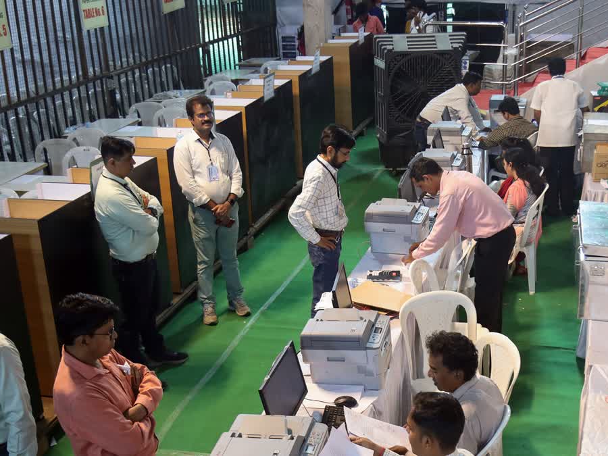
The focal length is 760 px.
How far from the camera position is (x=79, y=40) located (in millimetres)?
8346

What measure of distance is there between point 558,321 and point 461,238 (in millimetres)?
988

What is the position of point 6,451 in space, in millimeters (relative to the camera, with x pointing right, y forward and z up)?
(-1279, 3309, -961)

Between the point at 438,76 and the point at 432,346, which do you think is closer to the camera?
the point at 432,346

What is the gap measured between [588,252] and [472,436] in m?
1.73

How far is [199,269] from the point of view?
5892mm

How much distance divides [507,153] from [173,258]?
280 cm

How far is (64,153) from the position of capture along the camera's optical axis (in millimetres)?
7142

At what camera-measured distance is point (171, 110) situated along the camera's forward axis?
26.5 ft

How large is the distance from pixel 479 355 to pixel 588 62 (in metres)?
6.22

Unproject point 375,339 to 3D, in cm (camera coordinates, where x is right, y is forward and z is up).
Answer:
(33, 353, -52)

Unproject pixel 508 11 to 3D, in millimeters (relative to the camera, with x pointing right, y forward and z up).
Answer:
(3448, 12818, 3647)

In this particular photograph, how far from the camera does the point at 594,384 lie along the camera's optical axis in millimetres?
3676

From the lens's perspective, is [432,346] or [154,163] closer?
[432,346]

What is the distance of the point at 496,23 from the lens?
944 cm

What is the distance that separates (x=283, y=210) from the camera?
27.3 ft

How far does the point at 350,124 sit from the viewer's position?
427 inches

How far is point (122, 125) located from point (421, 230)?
383cm

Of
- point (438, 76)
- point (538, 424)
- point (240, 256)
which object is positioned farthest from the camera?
point (438, 76)

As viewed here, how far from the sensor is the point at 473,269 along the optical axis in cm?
630

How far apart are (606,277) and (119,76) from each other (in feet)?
21.0

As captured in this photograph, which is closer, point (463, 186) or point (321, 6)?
point (463, 186)

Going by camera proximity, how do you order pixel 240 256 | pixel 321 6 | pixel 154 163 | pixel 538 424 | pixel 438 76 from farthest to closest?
1. pixel 321 6
2. pixel 438 76
3. pixel 240 256
4. pixel 154 163
5. pixel 538 424
